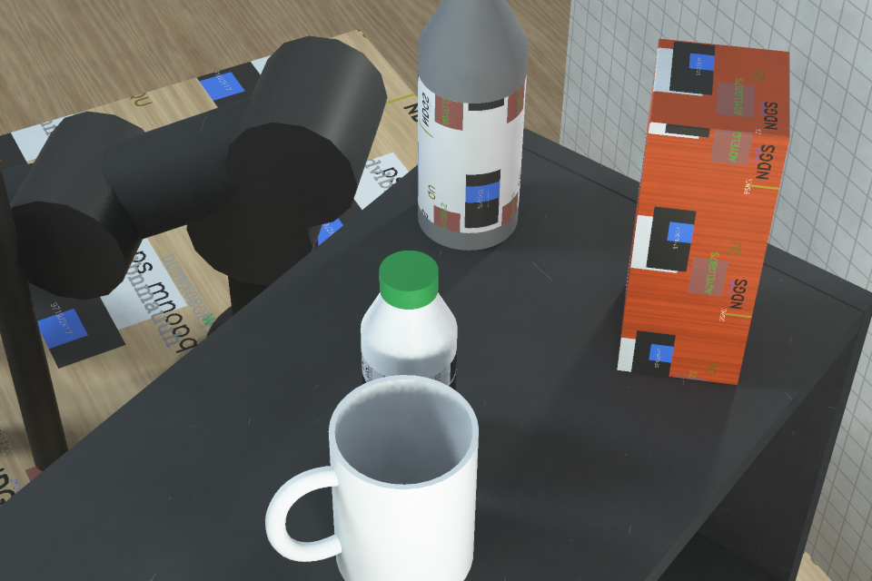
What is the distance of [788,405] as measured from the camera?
919 mm

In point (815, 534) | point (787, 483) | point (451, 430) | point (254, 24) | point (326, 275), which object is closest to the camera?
point (451, 430)

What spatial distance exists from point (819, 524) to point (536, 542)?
3.186 feet

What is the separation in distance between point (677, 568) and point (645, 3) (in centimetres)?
73.7

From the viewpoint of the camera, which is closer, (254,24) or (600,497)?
(600,497)

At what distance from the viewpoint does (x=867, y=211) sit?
1472 mm

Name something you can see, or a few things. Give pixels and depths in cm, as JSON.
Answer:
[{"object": "mug", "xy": [388, 516], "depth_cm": 76.1}]

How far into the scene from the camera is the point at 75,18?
2764 mm

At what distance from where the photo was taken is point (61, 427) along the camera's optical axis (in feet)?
4.082

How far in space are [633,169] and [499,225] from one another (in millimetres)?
874

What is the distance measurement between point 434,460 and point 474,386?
0.099 meters

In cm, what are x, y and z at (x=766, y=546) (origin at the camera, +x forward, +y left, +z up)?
(116.3, -24.4, -18.9)

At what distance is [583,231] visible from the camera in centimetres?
102.2

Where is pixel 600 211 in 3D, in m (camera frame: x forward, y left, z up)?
(1.036, -0.108, 0.052)

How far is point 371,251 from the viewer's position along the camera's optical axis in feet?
3.301

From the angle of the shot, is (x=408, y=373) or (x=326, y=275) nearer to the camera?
(x=408, y=373)

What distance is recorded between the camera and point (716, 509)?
3.857 feet

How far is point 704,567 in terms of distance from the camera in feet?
3.876
